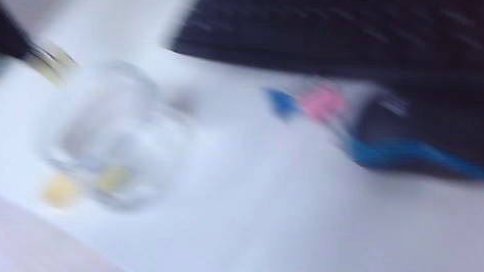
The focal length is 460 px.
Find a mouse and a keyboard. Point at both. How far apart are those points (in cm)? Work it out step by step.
Mouse: at (438, 131), depth ≈ 24.7 cm
Keyboard: at (382, 1), depth ≈ 33.2 cm
Offset in the image plane ≈ 9.6 cm
Depth offset = 33.2 - 24.7 = 8.5 cm
Distance = √(offset in the image plane² + depth offset²) = √(9.6² + 8.5²) = 12.8 cm
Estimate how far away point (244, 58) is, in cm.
38.8
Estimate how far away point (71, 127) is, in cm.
46.6
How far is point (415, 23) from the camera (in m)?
0.31
